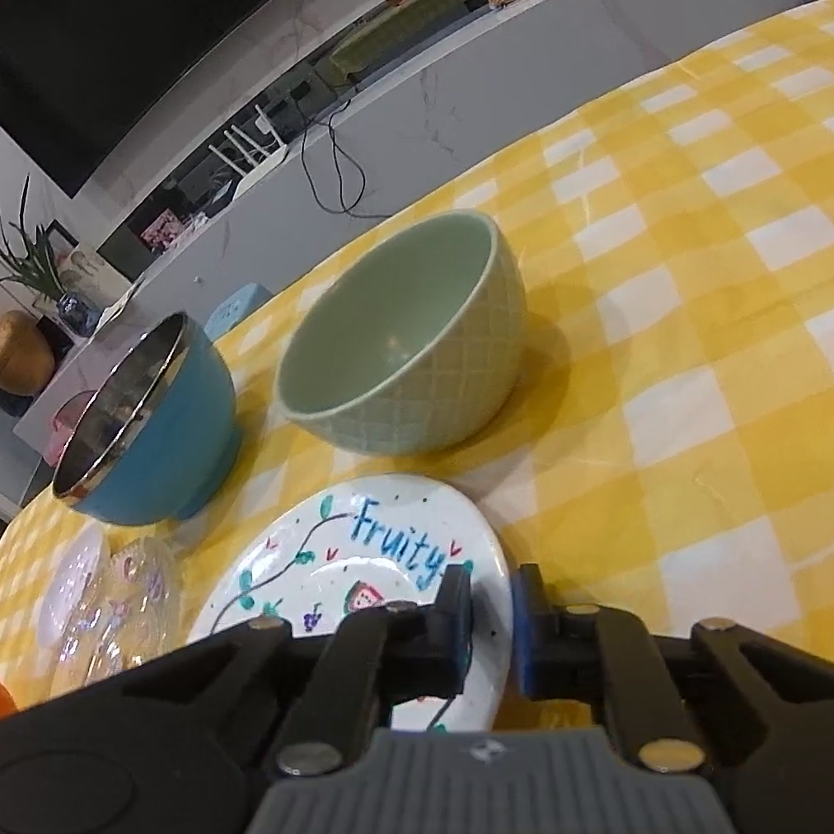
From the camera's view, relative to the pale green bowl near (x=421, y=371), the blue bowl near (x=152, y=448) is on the left.
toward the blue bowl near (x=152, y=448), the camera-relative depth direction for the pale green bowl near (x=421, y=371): farther
